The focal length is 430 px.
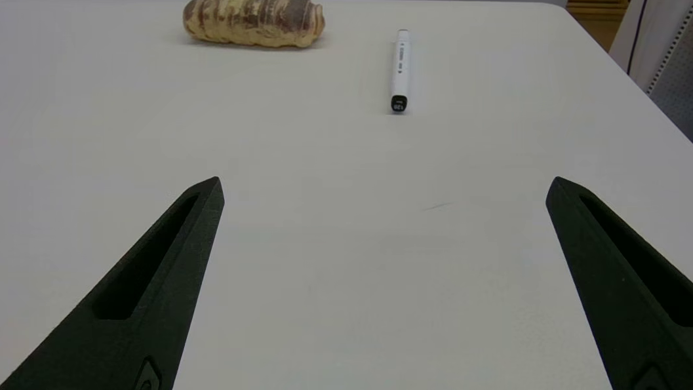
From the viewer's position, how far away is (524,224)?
273mm

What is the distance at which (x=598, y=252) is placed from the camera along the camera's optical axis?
0.10 meters

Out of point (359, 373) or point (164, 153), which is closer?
point (359, 373)

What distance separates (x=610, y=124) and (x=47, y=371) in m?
0.41

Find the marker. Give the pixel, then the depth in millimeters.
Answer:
(400, 71), 407 millimeters

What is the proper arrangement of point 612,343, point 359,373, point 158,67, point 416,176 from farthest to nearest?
1. point 158,67
2. point 416,176
3. point 359,373
4. point 612,343

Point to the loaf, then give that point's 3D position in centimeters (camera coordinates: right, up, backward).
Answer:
(253, 19), at (-9.8, 18.6, -45.1)

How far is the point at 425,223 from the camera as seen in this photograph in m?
0.27

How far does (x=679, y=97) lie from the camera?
1381mm

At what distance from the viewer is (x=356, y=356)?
0.671ft

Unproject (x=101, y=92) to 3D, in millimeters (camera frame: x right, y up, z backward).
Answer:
(-237, 99, -409)

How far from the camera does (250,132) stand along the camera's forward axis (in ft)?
1.16

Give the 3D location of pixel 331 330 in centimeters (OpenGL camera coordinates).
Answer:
(-0.8, -7.0, -21.5)

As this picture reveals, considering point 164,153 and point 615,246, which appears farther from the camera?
point 164,153

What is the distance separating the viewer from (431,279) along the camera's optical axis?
24.0 cm

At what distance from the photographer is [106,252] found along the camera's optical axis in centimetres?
25.4

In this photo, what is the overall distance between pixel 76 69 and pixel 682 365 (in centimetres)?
53.7

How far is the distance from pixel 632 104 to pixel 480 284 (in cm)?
27.2

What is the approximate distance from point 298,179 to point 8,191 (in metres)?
0.21
